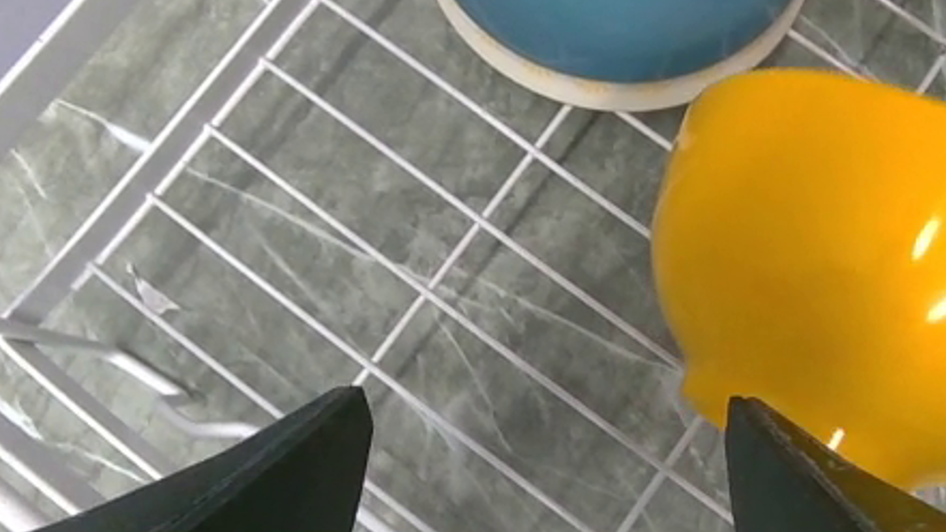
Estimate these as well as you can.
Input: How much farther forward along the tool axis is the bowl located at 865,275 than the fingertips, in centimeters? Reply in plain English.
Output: Depth-wise, along the approach, the bowl located at 865,275 lies in front of the fingers by 1.6 centimeters.
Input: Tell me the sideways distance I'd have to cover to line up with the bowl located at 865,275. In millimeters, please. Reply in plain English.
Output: The left/right gap between the gripper fingers and the bowl located at 865,275 measures 55 millimeters right.
